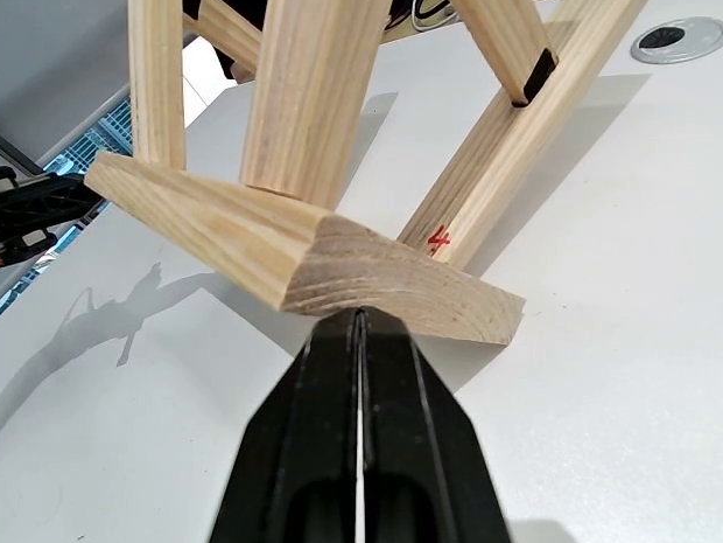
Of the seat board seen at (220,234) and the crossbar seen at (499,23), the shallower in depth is the seat board.
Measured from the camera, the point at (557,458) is 5 inches away.
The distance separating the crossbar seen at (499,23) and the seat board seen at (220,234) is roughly 6 inches.
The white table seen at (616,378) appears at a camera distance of 6 inches.
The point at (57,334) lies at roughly 17 inches from the camera.
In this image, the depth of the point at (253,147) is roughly 4 inches.
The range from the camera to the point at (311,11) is 4 inches.
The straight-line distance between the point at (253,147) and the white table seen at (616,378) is 7 inches.
